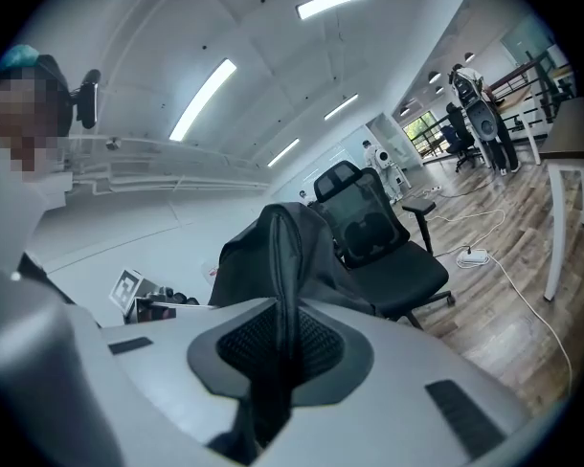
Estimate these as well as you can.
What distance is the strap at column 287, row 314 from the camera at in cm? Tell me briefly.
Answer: Approximately 10 cm.
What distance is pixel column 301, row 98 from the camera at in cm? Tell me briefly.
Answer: Approximately 315 cm.
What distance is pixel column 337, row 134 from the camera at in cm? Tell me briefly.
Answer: Approximately 426 cm.
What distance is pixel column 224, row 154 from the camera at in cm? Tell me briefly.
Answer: Approximately 316 cm.
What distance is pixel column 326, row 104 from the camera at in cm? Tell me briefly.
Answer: Approximately 358 cm.
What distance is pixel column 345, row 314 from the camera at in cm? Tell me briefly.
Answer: Approximately 8 cm.
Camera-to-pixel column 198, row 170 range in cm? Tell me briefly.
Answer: Looks like 286 cm.
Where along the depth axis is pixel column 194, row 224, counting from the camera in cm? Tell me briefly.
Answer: 252 cm.
